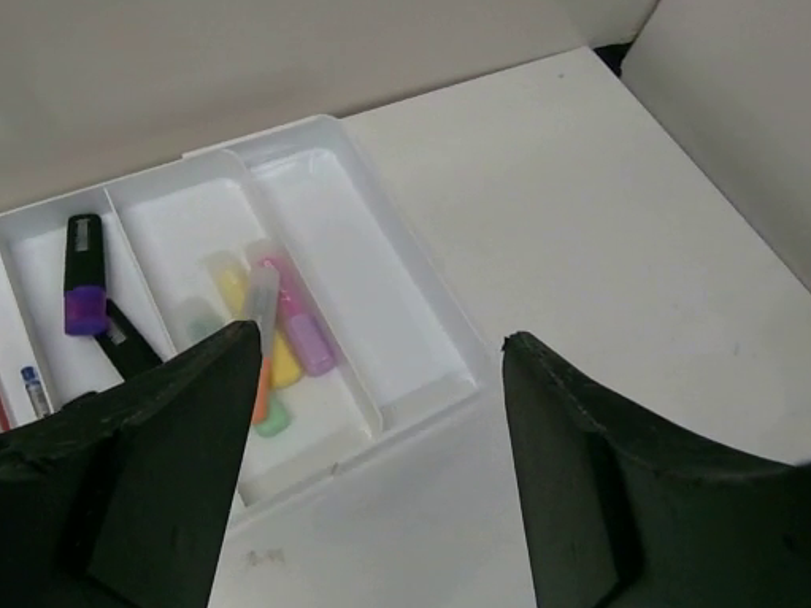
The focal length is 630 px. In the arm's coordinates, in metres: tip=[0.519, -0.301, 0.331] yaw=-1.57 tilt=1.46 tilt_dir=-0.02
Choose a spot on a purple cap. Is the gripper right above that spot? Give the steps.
Purple cap: at (88, 300)
Going straight down, the gripper lands at: (298, 548)
Offset right in the picture ~ -0.161 m
Offset up in the picture ~ 0.144 m
Picture right, in the arm's axes = (cos(yaw), sin(yaw)) = (cos(-1.57), sin(-1.57)) = (0.001, -1.000)
Picture up, in the arm's axes = (-sin(yaw), cos(yaw)) = (1.000, 0.001)
Move = offset right * picture right + offset up * picture up = -0.161 * (0.001, -1.000) + 0.144 * (1.000, 0.001) = (0.144, 0.161) m
Goal = tip + move = (0.519, -0.301) + (0.144, 0.161) = (0.663, -0.140) m
Distance to move = sqrt(0.144**2 + 0.161**2) = 0.216 m
Lined up (within 0.02 m)? 0.216 >= 0.02, so no
